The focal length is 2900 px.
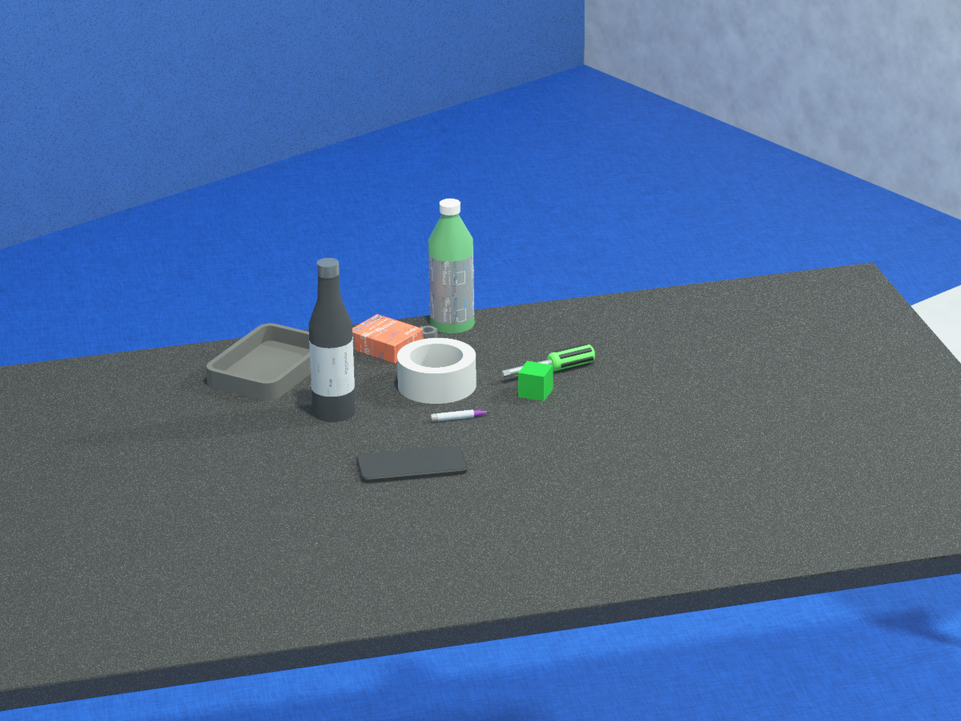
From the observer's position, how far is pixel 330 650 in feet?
11.596

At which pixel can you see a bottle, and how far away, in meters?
(331, 349), 3.990 meters

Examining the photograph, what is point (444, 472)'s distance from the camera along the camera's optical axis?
389.5cm

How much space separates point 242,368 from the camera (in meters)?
4.186

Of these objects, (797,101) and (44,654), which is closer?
(44,654)

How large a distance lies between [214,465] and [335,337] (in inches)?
9.50

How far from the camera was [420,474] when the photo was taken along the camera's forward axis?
3891mm

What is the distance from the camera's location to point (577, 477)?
3.892m

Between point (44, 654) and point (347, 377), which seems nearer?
point (44, 654)

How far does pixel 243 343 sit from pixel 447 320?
0.999 ft

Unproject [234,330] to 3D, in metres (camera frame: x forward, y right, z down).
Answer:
(6.242, -0.529, -0.065)

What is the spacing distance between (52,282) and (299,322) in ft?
1.979

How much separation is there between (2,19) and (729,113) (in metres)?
1.864

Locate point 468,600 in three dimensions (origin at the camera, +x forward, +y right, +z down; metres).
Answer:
(3.615, -0.014, 0.299)

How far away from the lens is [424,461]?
12.862 ft

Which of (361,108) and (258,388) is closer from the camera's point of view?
(258,388)

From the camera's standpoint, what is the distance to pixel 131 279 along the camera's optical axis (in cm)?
647.7

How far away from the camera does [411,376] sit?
4081 mm

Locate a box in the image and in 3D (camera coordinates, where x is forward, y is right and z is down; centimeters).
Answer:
(383, 337), at (420.9, -14.0, -3.3)
